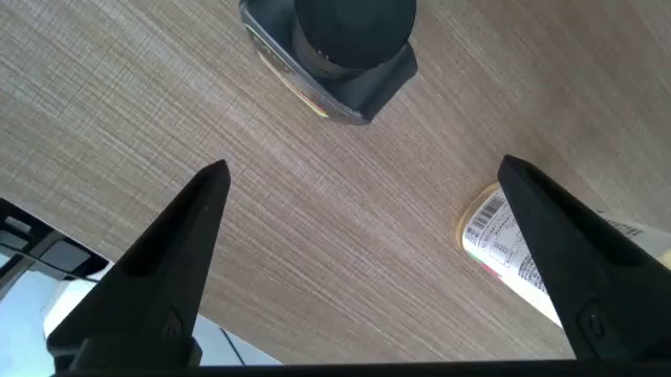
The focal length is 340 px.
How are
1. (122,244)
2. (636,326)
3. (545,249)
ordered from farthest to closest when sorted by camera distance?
(122,244) → (545,249) → (636,326)

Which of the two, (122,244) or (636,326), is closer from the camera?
(636,326)

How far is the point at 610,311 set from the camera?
73 millimetres

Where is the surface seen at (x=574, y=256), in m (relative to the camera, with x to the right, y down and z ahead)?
(0.060, 0.017, 0.084)

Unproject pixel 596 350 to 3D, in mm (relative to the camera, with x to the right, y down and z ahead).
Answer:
(61, 38, 78)

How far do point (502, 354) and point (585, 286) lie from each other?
0.242 m

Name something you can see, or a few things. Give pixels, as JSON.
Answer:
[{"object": "barcode label", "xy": [502, 243]}]

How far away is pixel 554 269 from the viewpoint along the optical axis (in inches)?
3.68

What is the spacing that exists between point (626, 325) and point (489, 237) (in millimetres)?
163

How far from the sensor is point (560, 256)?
90 millimetres

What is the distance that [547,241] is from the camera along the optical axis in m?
0.095

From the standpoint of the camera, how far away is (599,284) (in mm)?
76

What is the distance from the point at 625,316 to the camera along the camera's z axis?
0.070 m

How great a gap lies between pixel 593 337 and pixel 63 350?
0.110 metres

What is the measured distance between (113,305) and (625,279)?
0.105m

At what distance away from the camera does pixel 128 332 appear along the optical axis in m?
0.063

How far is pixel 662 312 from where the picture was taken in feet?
0.208

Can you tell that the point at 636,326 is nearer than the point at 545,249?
Yes
